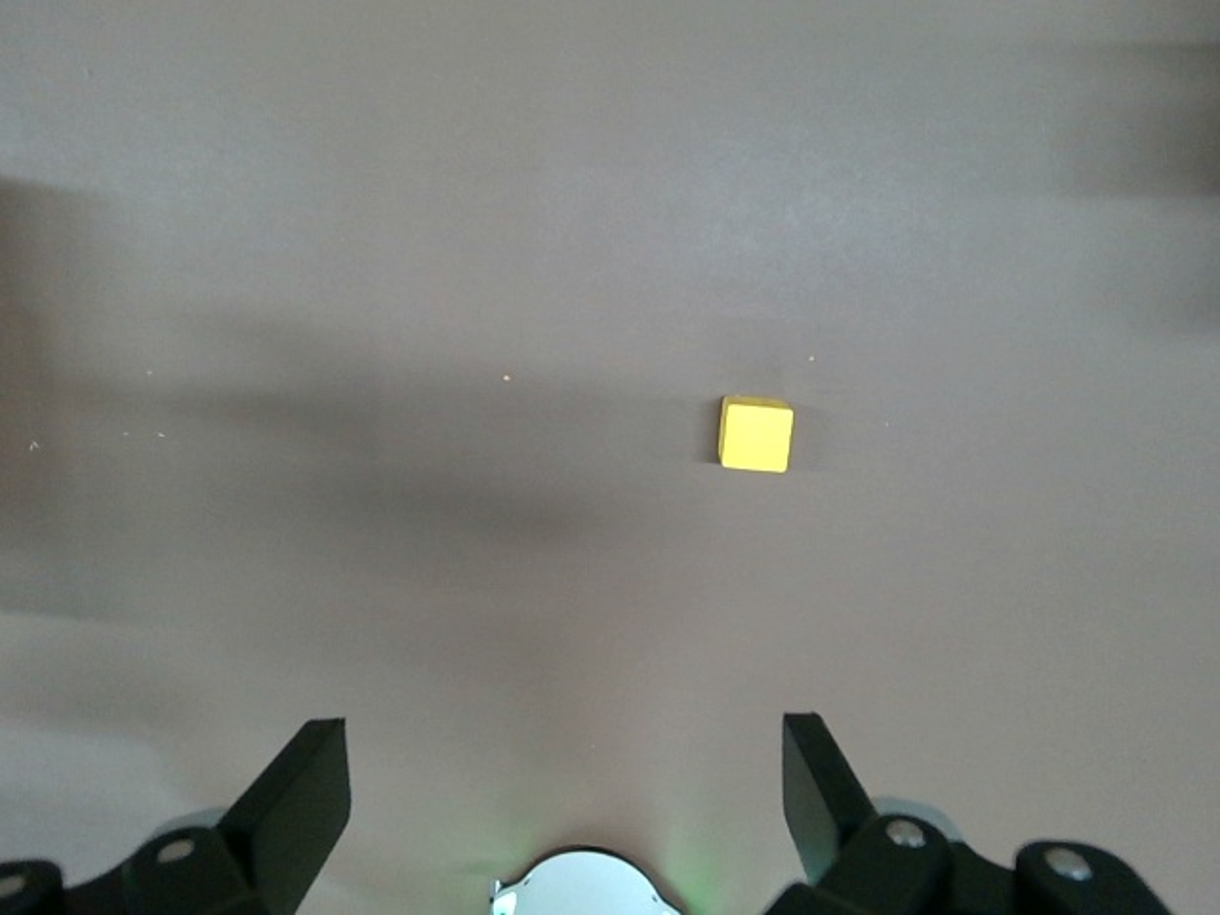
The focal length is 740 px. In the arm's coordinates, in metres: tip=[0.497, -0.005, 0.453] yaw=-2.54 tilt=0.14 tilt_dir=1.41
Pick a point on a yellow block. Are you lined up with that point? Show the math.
Yellow block: pixel (755, 424)
Going straight down, the gripper lands at: (650, 413)
Error right in the picture ≈ 0.081 m
Error up in the picture ≈ -0.001 m
Picture right, in the arm's axes = (cos(yaw), sin(yaw)) = (cos(-2.54), sin(-2.54)) = (-0.824, -0.566)
Picture up, in the arm's axes = (-sin(yaw), cos(yaw)) = (0.566, -0.824)
Move = error right × picture right + error up × picture up = 0.081 × (-0.824, -0.566) + (-0.001) × (0.566, -0.824) = (-0.067, -0.045) m
Target = tip + move = (0.497, -0.005) + (-0.067, -0.045) = (0.430, -0.050) m
Distance to move = √((-0.067)² + (-0.045)²) = 0.081 m
Lined up (within 0.02 m)? 0.081 ≥ 0.02, so no
